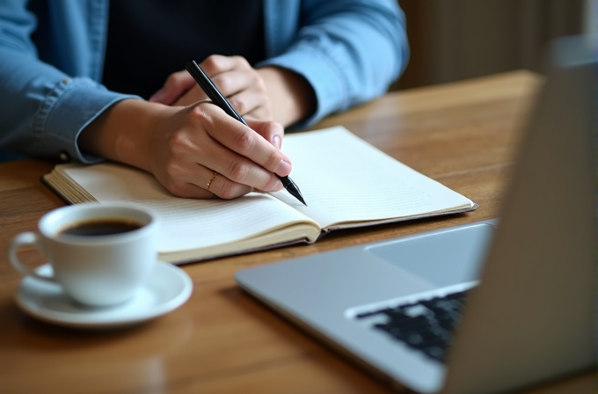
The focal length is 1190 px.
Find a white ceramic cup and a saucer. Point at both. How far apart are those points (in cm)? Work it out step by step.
White ceramic cup: pixel (94, 252), depth ≈ 90.7 cm
Saucer: pixel (115, 316), depth ≈ 92.3 cm
Gap in the image plane ≈ 5.2 cm
Depth gap = 92.3 - 90.7 = 1.6 cm
Distance = √(gap in the image plane² + depth gap²) = √(5.2² + 1.6²) = 5.4 cm
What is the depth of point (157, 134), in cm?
125.2
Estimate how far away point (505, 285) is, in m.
0.79
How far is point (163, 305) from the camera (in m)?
0.94
